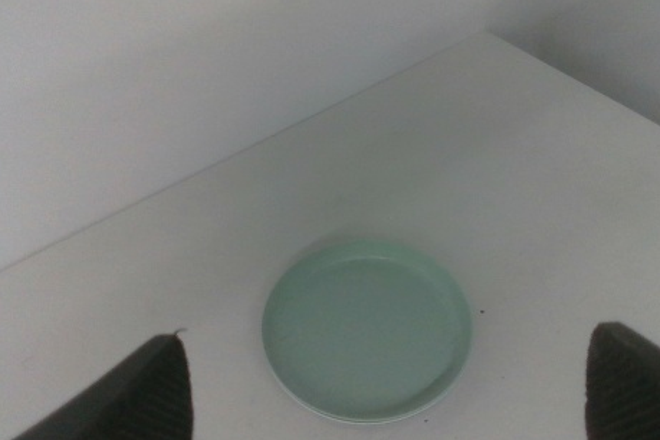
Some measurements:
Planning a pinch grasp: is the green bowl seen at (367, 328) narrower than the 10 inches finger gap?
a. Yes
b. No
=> a.
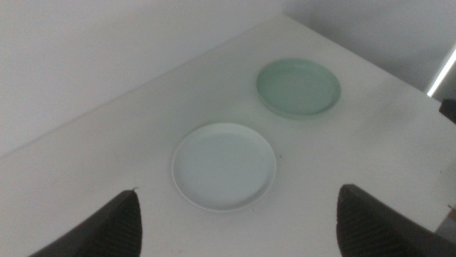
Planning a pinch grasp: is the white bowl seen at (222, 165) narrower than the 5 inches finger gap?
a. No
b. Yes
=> a.
